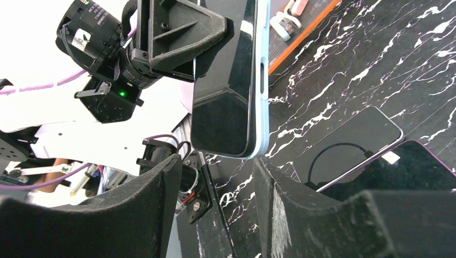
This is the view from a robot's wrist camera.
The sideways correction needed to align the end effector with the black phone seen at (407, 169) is 0.212m to the right.
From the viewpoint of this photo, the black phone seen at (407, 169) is 0.261m away.
